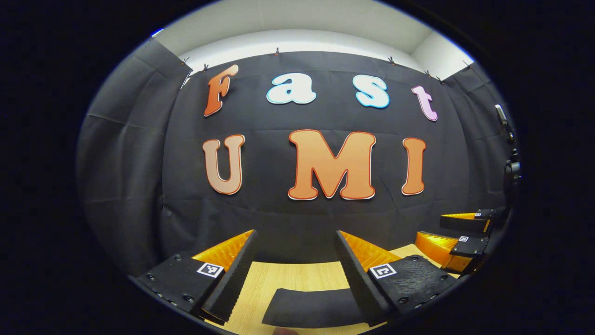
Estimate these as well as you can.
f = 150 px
**Question:** how much behind the spot at (x=234, y=269) is the spot at (x=311, y=98)
No need to be exact. Tell me briefly.
**Answer:** I'd say 466 mm.

**Question:** Tell me the distance from the viewpoint to the spot at (x=240, y=80). No need to be exact. Tell me briefly.
**Answer:** The depth is 568 mm.

**Question:** Distance of the spot at (x=311, y=98) relative to the spot at (x=253, y=164)? No need to be exact. Tell me briefly.
**Answer:** It comes to 378 mm.

**Question:** how far away is the spot at (x=272, y=169) from the camera in this shot
No need to be exact. Tell me briefly.
**Answer:** That's 529 mm.

**Question:** In three-dimensional space, how far apart are the spot at (x=334, y=130) and the spot at (x=272, y=169)? No need to be exact. Tell me briefly.
**Answer:** About 280 mm, straight-line.

